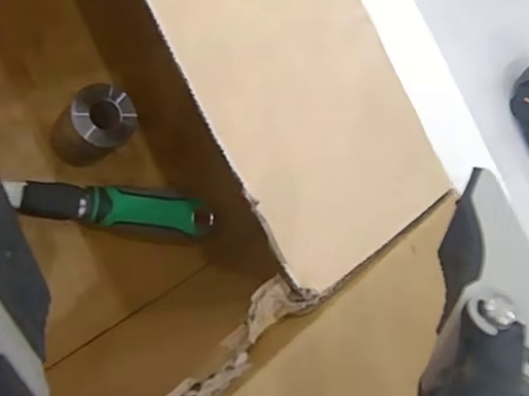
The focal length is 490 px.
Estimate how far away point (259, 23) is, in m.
0.228
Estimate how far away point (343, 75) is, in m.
0.245
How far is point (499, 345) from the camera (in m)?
0.077
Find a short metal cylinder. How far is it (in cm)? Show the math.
Position in the image: (93, 124)
Opposite edges: (73, 96), (111, 153)
Span in pixels = √((111 − 73)² + (153 − 96)²) = 69 px
Real span ≈ 3.8 cm
Distance = focal length × real span / span in pixels = 490 × 3.8 / 69 = 27.0 cm
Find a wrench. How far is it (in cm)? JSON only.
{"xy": [116, 210], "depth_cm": 29.5}
